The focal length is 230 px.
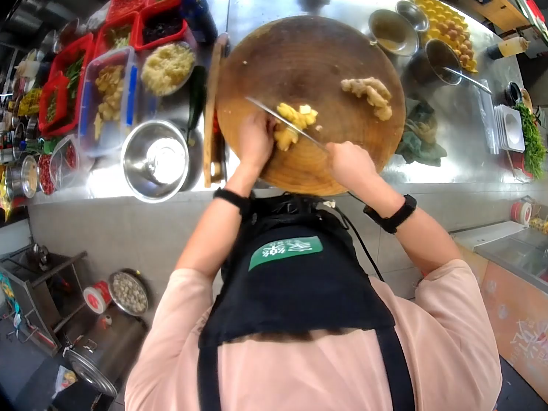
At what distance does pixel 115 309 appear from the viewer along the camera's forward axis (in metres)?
1.497

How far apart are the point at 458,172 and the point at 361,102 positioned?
0.475m

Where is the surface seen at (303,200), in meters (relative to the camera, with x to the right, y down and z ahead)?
(0.065, -0.011, 0.490)

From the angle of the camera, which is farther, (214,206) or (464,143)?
(464,143)

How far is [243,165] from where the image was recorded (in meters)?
0.427

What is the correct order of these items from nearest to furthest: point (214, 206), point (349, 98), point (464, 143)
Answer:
point (214, 206) → point (349, 98) → point (464, 143)

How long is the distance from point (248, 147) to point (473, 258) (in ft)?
5.770

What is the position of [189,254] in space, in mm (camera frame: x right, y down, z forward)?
(-134, 77, 333)

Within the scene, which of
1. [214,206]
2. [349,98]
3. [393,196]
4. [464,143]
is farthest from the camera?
[464,143]

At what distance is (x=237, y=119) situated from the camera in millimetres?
507

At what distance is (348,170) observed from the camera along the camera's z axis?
363 mm

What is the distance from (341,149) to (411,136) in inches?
12.83

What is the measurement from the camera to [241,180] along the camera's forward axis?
0.422 m

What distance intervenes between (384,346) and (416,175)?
0.592m

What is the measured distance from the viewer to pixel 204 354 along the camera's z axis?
187mm

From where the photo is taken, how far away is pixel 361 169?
1.165ft

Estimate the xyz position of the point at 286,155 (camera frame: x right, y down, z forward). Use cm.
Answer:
(2.6, -10.8, 48.5)

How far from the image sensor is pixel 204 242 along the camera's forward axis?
0.343m

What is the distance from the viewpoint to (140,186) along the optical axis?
1.709 feet

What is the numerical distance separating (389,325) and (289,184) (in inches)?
14.68

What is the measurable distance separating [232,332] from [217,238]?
176mm

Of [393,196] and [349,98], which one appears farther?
[349,98]
